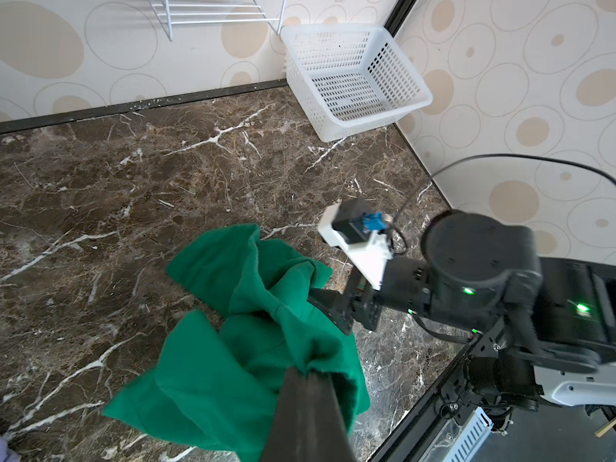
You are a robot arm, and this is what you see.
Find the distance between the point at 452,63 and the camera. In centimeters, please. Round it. ~65 centimeters
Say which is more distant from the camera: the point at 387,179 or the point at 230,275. the point at 387,179
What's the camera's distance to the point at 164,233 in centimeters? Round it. ~43 centimeters
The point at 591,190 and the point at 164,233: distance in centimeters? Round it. ~83 centimeters
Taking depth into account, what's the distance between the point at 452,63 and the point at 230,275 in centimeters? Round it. ~71 centimeters
